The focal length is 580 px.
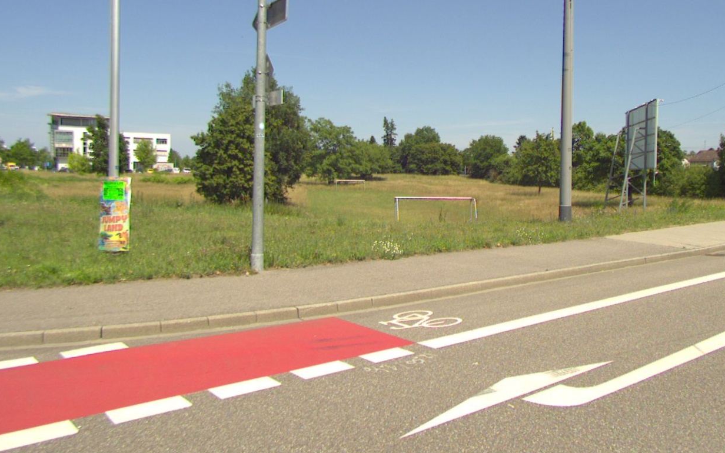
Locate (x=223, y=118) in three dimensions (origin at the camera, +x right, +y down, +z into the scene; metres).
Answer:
(-10.98, -8.24, 46.12)

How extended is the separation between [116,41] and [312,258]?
481 cm

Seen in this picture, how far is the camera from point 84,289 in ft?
24.5

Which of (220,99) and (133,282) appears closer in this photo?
(133,282)

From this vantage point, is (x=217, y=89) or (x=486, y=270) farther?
(x=217, y=89)

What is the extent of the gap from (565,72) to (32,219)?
16.0 meters

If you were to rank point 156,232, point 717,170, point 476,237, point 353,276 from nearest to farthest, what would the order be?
point 353,276, point 476,237, point 156,232, point 717,170

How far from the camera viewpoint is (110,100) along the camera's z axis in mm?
9874

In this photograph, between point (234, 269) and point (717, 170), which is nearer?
point (234, 269)

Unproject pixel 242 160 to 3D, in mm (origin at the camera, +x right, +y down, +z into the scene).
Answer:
(-9495, -5033, 46326)

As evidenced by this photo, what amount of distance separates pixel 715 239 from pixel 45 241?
15675 millimetres

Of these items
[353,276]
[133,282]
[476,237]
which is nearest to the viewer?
[133,282]

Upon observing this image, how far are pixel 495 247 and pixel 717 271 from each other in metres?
4.00

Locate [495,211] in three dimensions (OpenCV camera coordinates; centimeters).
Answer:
(1241, -135, 5384)

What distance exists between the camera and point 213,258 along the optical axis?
895 cm

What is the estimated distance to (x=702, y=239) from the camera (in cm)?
1434

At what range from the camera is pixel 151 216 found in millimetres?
18329

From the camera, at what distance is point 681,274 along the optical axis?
960cm

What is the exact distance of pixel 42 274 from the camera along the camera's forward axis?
7976mm

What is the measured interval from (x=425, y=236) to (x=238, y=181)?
34046 mm

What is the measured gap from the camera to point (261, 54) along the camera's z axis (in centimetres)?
861

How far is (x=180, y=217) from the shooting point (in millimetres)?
18305

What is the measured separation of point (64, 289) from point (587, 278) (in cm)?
746
